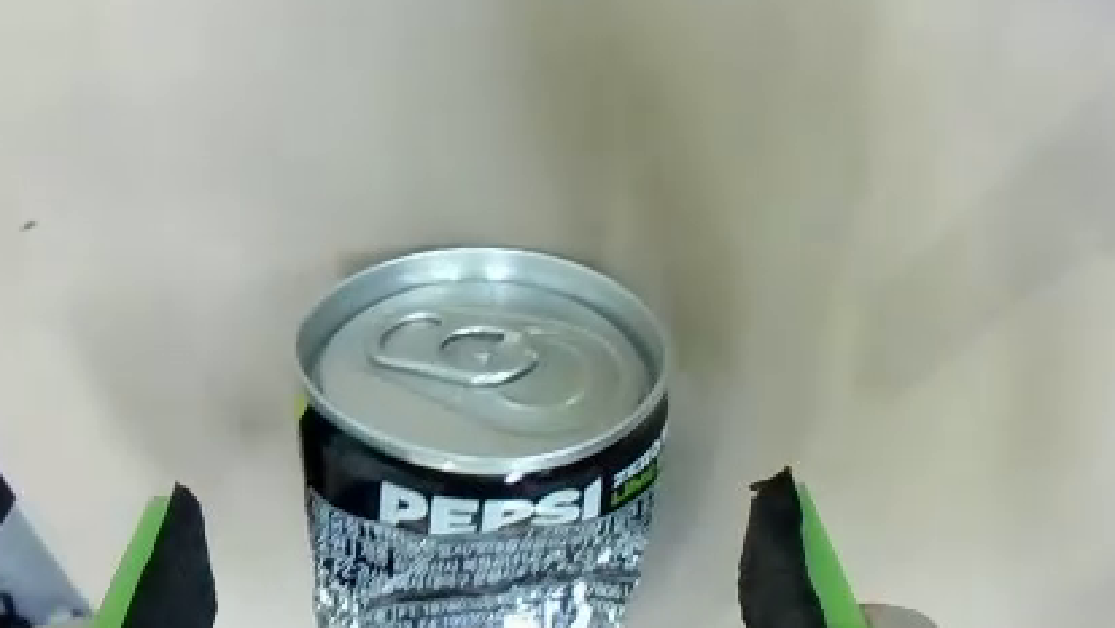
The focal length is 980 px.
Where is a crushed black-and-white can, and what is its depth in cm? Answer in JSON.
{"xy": [480, 540], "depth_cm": 11.8}
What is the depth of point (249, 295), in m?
0.164
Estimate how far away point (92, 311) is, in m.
0.173
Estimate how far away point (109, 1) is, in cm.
14.4
